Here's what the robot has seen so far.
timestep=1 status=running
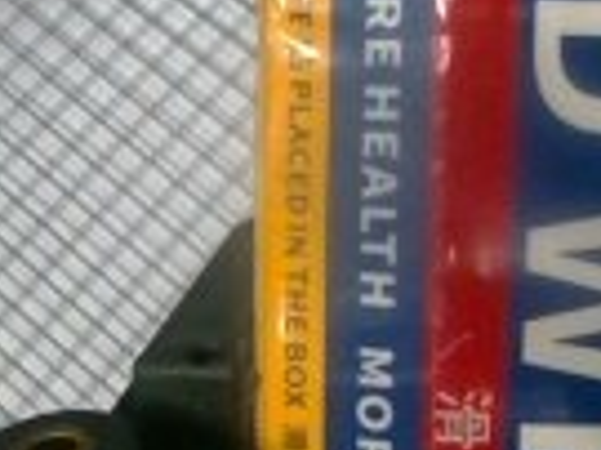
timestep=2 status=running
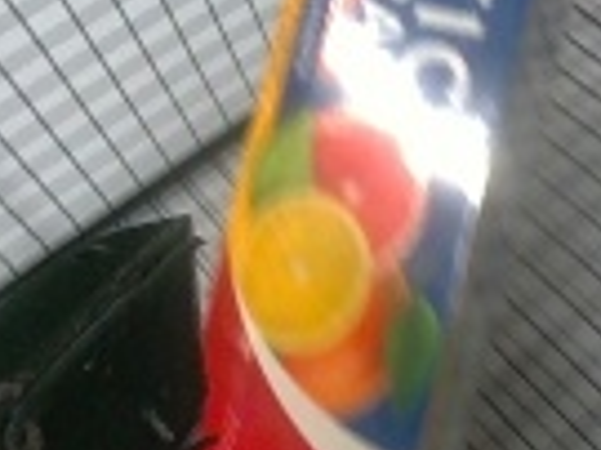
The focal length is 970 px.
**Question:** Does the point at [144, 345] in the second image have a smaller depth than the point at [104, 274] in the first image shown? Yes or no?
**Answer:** Yes

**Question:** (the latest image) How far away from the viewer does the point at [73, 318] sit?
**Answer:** 7.8 cm

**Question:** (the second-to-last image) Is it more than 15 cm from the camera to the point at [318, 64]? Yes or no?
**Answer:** No

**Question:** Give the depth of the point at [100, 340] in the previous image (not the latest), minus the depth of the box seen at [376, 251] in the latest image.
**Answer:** 14.2 cm

